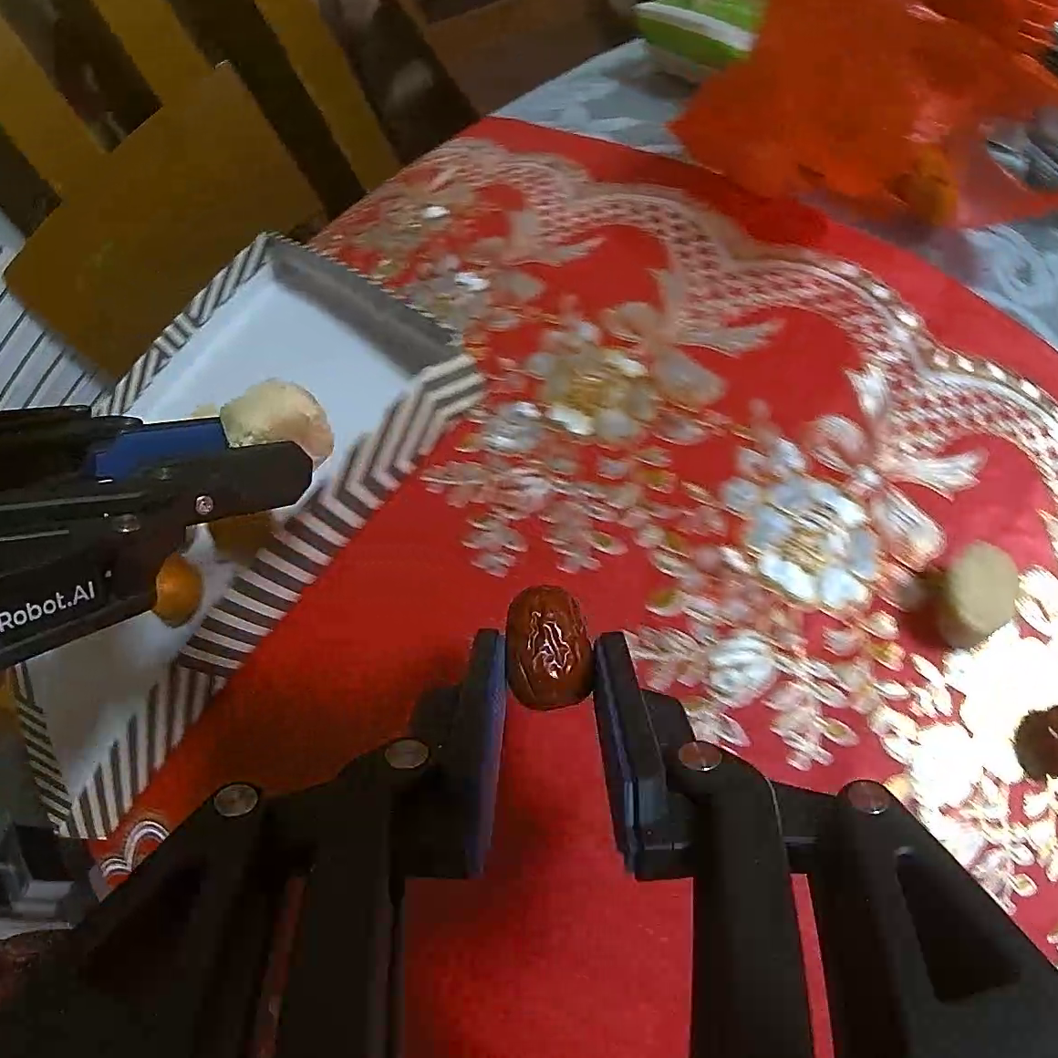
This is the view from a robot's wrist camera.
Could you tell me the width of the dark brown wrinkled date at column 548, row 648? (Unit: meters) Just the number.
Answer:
0.018
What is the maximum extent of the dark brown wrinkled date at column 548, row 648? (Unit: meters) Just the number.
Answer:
0.026
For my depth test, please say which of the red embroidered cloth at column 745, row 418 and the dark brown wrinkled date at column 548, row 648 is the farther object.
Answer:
red embroidered cloth
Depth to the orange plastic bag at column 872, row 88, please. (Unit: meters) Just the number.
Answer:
0.148
